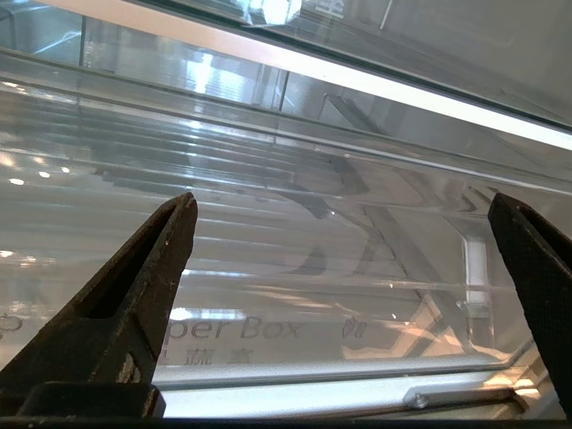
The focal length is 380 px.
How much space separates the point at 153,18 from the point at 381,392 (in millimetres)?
254

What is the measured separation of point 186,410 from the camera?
0.22 meters

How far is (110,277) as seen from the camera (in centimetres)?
9.0

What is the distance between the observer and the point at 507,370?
0.959 feet

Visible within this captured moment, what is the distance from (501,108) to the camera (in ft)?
0.58

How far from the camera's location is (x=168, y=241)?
0.10 m

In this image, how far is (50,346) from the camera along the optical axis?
73mm

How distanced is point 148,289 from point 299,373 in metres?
0.17

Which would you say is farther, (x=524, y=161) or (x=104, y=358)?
(x=524, y=161)

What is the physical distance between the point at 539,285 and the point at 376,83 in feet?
0.34

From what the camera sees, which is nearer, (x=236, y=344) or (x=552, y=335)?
(x=552, y=335)

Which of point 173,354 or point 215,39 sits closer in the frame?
point 215,39

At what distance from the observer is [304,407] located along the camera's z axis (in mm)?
247

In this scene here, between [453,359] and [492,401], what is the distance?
6.4 centimetres

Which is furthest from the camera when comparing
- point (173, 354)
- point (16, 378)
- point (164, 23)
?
point (173, 354)

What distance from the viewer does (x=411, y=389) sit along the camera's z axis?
0.27 metres

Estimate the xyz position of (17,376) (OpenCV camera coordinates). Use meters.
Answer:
(-0.044, 0.027, 0.067)

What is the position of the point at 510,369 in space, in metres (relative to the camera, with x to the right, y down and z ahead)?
(0.177, 0.122, 0.292)

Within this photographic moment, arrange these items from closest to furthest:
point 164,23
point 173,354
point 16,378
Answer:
1. point 16,378
2. point 164,23
3. point 173,354

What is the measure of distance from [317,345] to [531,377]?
0.19 meters

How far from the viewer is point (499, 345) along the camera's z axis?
283 millimetres

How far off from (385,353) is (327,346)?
4.7 cm

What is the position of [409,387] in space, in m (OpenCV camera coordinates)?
(0.088, 0.123, 0.268)
